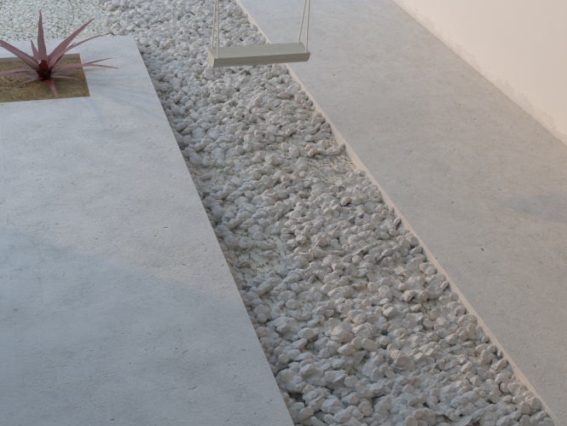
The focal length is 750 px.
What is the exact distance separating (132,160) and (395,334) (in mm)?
1413

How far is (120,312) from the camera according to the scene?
2.49 m

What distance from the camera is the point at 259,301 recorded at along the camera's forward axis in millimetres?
2734

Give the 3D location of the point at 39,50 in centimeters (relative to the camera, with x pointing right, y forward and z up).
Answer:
(-128, 397, 85)

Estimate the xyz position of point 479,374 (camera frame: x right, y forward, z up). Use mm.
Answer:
(655, 2525, -539)

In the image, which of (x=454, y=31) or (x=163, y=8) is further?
(x=163, y=8)

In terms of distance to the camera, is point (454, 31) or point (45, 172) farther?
point (454, 31)

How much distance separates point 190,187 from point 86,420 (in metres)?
1.31

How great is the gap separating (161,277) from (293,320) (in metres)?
0.50

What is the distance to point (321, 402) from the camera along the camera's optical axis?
2.31 meters

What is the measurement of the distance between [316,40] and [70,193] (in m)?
2.27

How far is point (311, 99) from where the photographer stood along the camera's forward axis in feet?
13.6

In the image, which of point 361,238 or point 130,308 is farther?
point 361,238

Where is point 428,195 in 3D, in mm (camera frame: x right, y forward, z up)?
(636, 3395, 74)

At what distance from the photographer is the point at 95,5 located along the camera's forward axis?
5.19 metres

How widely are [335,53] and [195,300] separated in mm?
2501

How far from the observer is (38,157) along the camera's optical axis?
3277 millimetres

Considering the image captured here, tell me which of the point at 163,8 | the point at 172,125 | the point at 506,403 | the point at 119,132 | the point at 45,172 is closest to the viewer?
the point at 506,403

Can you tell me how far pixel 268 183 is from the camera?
11.2 feet

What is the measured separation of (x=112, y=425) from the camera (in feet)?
6.84

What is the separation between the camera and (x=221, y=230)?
3.09m

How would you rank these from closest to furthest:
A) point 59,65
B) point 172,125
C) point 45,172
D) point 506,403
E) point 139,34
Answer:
point 506,403 < point 45,172 < point 172,125 < point 59,65 < point 139,34

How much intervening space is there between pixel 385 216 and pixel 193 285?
102 cm
